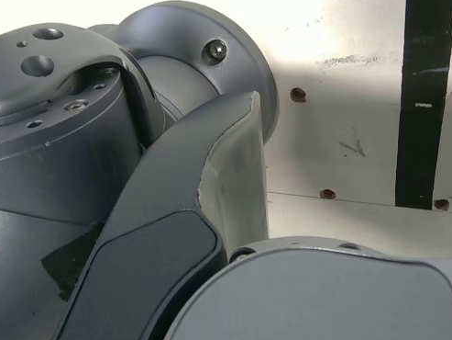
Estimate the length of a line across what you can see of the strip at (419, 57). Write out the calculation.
Physical size ≈ 2.0 cm
Edges: (403, 56), (450, 61)
Size in pixels = sqrt((450 - 403)^2 + (61 - 56)^2) = 47 px
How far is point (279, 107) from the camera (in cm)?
20.2
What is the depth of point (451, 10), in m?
0.150
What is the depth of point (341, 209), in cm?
22.8
